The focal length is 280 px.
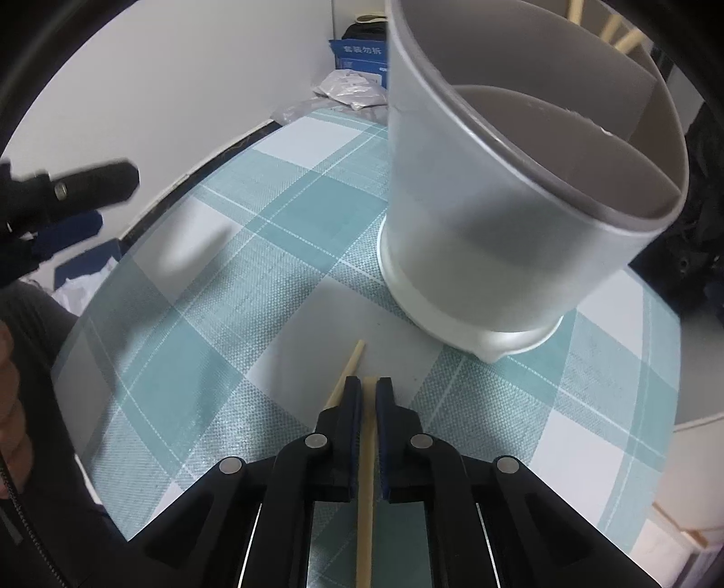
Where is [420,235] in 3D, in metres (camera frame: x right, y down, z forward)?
(0.017, -0.026, 0.089)

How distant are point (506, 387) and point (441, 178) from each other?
107 millimetres

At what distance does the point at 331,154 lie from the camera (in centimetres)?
19.8

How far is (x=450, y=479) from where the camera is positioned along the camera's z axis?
6.1 centimetres

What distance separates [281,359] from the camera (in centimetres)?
12.9

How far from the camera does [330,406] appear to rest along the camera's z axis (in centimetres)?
11.9

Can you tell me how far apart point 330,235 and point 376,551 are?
169mm

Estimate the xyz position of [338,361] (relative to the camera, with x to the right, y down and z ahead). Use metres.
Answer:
(-0.015, 0.022, 0.130)

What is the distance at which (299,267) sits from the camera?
0.496 ft

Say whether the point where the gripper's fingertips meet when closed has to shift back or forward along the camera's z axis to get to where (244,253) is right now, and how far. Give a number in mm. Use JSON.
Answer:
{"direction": "forward", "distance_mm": 25}

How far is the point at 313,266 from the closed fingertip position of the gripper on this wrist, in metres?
0.074

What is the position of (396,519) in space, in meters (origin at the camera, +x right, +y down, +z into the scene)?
(0.012, 0.090, 0.097)

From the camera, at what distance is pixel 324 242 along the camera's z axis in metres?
0.159

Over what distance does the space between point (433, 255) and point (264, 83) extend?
3.594ft

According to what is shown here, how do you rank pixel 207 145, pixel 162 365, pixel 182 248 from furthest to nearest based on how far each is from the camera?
pixel 207 145
pixel 182 248
pixel 162 365

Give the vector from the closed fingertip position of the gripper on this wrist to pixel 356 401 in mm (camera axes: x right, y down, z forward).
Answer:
(-6, -4, -29)

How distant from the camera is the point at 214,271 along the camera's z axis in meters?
0.149

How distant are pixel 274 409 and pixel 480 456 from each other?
0.098 meters

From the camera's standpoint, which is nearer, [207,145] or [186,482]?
[186,482]

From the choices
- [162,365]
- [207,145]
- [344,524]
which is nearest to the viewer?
[344,524]

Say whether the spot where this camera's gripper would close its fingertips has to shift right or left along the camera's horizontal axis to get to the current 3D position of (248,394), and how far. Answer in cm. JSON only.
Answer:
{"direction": "left", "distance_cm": 5.9}

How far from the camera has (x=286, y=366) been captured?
0.128 metres

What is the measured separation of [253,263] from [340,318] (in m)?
0.063

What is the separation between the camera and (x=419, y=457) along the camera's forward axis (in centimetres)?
7.1

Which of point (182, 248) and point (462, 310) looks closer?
point (462, 310)

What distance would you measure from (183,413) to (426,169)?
14.9cm
